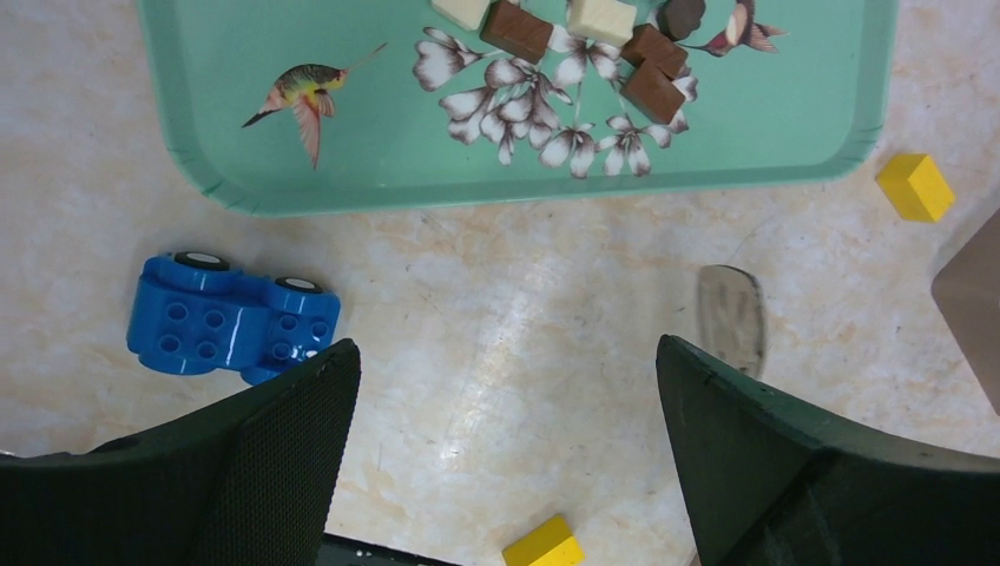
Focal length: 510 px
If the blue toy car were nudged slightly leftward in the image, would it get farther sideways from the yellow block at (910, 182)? Yes
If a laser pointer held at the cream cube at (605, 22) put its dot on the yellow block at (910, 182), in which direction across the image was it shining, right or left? Right
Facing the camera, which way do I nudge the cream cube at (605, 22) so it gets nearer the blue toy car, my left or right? Right
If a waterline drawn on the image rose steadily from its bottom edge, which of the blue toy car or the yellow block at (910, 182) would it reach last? The yellow block
